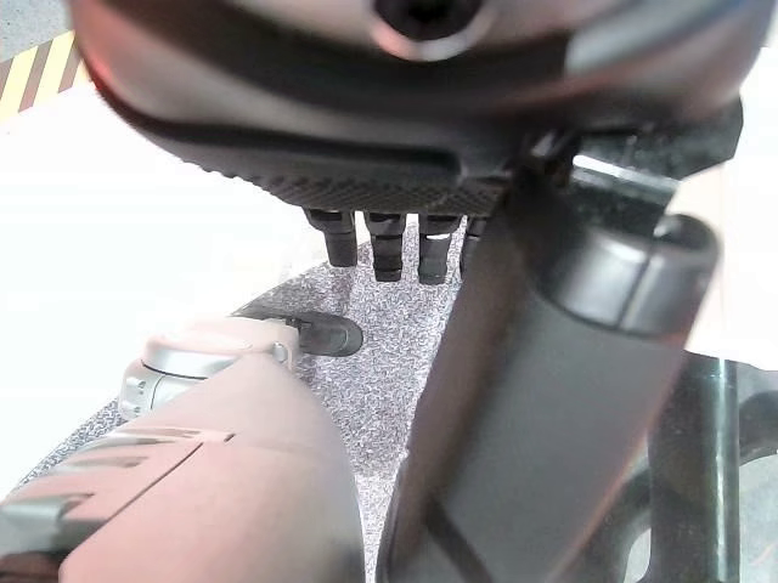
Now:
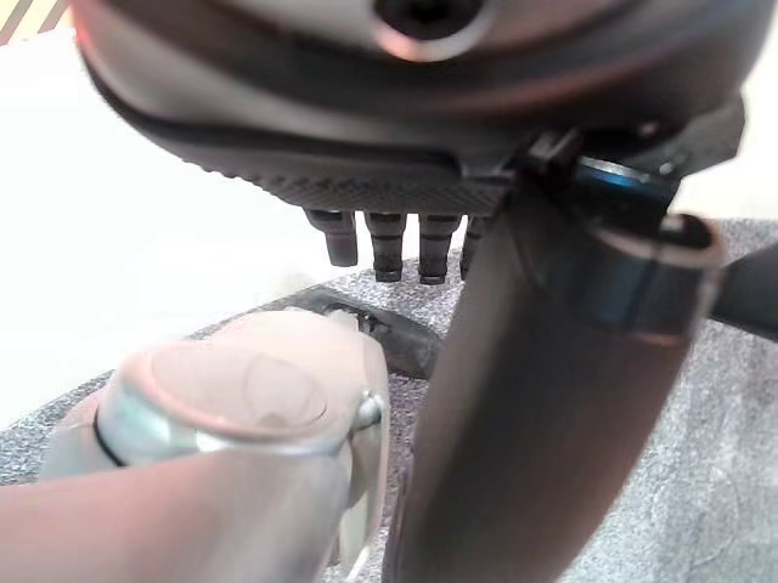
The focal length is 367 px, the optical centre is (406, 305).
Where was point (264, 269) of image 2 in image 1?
[201, 302]
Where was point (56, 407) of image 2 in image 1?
[57, 455]
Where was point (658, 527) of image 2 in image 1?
hidden
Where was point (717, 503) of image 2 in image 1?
hidden
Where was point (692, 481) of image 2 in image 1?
hidden
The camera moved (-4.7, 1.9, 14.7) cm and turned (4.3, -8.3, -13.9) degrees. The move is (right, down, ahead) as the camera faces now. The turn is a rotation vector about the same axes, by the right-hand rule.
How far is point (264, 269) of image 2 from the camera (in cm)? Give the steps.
In image 1: (201, 302)
Lens distortion: small
Corrected for the turn = (201, 302) rotated by (-4.3, 8.3, 13.9) degrees = (269, 289)
Shift in y = 289 - 269 = 20 px
Pixels from centre = 289 - 305 = -16 px
Depth = (focal length * move down - pixels from centre * move ahead) / shift = (367 * 1.9 - (-16) * 14.7) / 20 = (697.3 - (-235.2)) / 20 = 932.5 / 20 = 46.6 cm
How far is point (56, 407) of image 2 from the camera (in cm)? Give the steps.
In image 1: (57, 455)
Lens distortion: small
Corrected for the turn = (57, 455) rotated by (-4.3, 8.3, 13.9) degrees = (115, 393)
Shift in x = 115 - 56 = 59 px
Pixels from centre = 115 - 406 = -291 px
Depth = (focal length * move right - pixels from centre * move ahead) / shift = (367 * (-4.7) - (-291) * 14.7) / 59 = (-1724.9 - (-4277.7)) / 59 = 2552.8 / 59 = 43.3 cm
